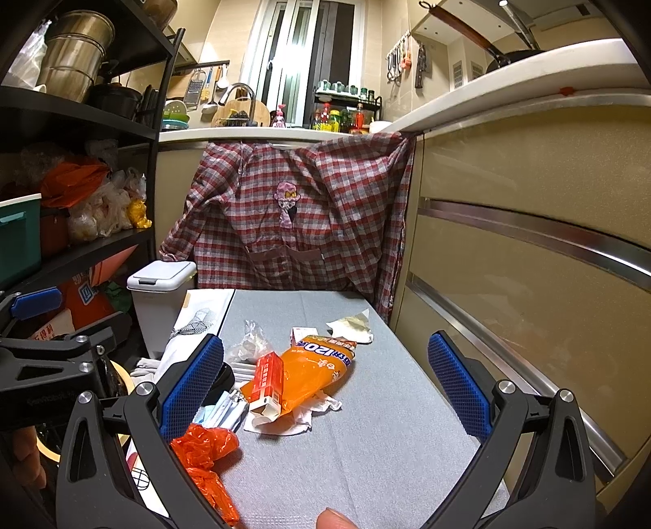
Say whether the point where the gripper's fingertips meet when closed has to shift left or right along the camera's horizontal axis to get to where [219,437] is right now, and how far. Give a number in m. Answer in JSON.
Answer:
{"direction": "left", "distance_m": 0.116}

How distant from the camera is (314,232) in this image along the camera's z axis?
28.37 inches

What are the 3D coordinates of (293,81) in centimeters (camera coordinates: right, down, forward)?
(-20.2, -118.0, 125.8)

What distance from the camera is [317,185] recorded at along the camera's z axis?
71.2cm

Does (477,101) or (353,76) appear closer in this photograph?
(477,101)

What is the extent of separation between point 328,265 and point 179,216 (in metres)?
0.571

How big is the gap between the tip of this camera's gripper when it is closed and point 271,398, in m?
0.199

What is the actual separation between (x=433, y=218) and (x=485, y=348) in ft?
0.901

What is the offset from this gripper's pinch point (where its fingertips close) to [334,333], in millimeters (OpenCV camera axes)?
(18, 102, 383)

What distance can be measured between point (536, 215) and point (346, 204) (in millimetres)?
457

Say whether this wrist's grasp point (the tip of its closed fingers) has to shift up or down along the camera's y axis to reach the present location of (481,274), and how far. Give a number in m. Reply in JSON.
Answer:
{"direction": "up", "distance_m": 0.026}

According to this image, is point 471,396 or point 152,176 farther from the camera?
point 152,176

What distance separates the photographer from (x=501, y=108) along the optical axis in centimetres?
25.0

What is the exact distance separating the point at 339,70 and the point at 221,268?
1423 mm

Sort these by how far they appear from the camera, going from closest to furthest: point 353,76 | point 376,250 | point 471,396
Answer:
point 471,396 → point 376,250 → point 353,76

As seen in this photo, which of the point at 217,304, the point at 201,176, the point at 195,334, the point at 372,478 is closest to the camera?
the point at 372,478

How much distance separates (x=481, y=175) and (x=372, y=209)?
318mm

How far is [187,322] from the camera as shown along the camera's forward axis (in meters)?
0.505

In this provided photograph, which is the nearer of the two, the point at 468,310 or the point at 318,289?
the point at 468,310

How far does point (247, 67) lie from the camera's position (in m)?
1.132

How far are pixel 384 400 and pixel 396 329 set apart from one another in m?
0.275

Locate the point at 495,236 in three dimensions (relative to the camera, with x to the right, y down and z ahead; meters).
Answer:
(0.248, -0.045, 0.302)

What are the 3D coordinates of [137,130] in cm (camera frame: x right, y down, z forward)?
(-59.5, -43.2, 53.3)

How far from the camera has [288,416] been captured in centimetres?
28.1

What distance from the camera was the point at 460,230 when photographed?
0.382m

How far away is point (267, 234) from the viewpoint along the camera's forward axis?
32.81 inches

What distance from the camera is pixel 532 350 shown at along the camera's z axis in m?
0.219
